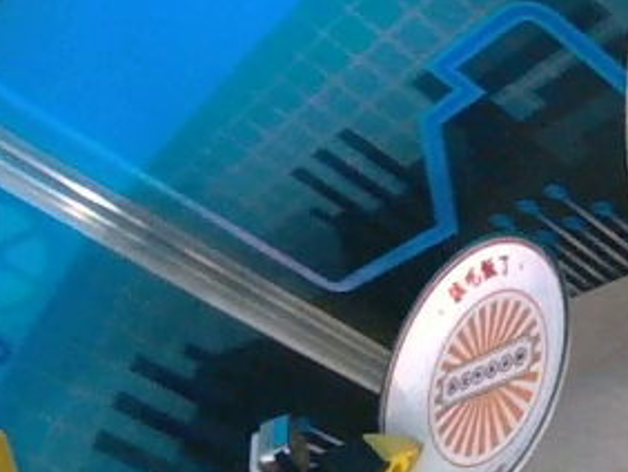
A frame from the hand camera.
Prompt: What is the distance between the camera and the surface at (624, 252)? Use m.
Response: around 0.783 m

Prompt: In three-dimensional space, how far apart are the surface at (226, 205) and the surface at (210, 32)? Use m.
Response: around 0.247 m

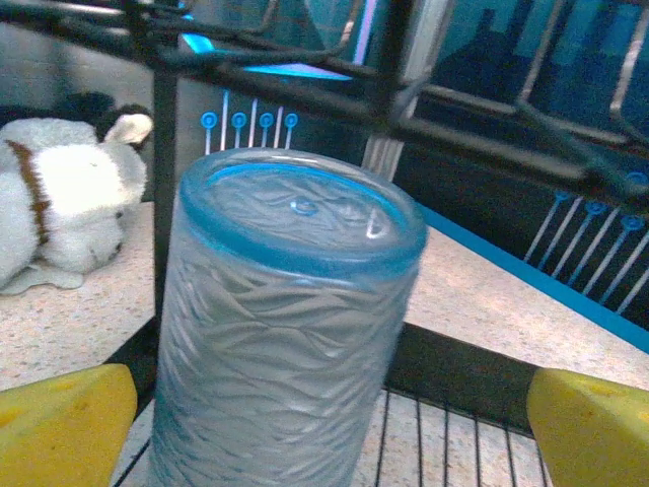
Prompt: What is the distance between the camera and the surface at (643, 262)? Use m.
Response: around 0.407 m

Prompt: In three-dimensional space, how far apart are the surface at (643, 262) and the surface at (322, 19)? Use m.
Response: around 0.436 m

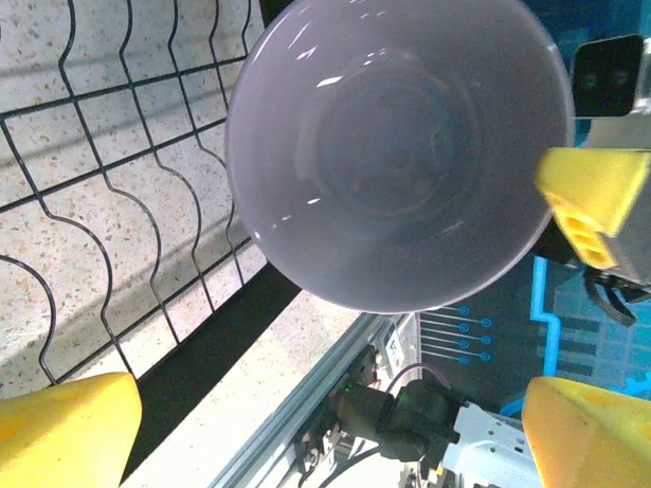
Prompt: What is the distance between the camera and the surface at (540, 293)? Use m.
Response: around 0.676 m

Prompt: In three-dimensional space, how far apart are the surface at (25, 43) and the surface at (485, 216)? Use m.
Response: around 0.247 m

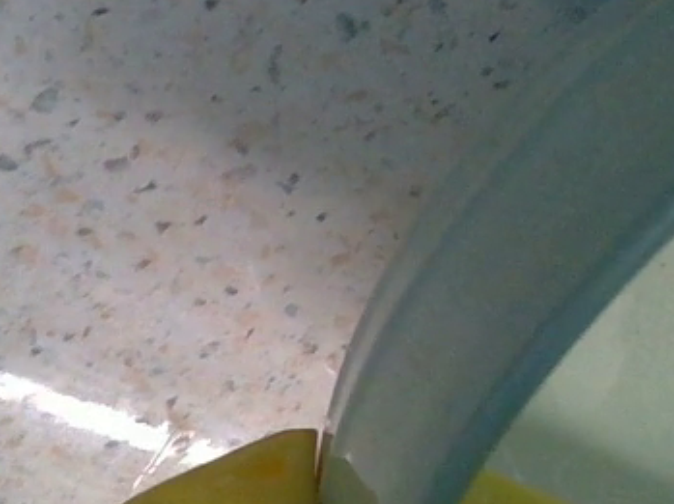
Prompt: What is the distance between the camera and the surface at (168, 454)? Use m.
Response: around 0.141 m

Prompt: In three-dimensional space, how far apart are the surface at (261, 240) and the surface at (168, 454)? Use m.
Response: around 0.046 m

